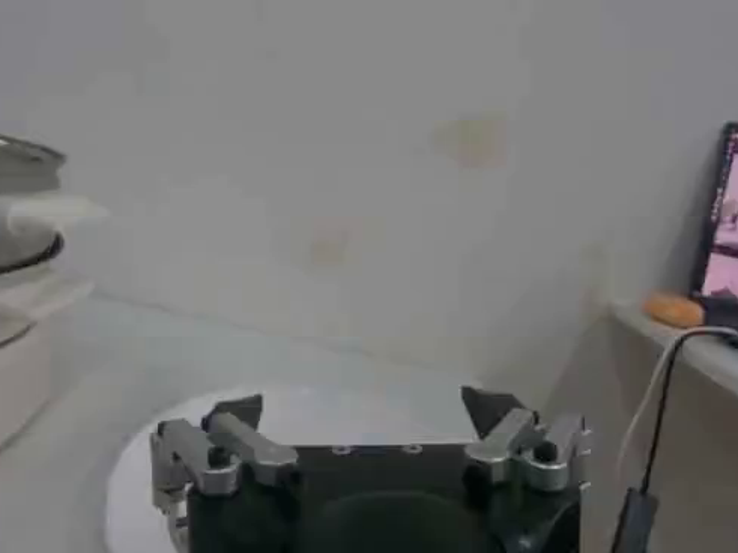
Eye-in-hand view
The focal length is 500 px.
estimated 3D distance, pixel (582, 74) to pixel (442, 47): 17.6 centimeters
distance between pixel (369, 101) and the bare white plate at (310, 418): 39.3 centimeters
lens-to-pixel (582, 74) distance: 62.9 centimeters
distance from camera to the bare white plate at (310, 418): 49.1 centimeters
viewer distance to pixel (295, 320): 69.8 centimeters
depth offset pixel (369, 101) relative to pixel (0, 468): 28.5 centimeters
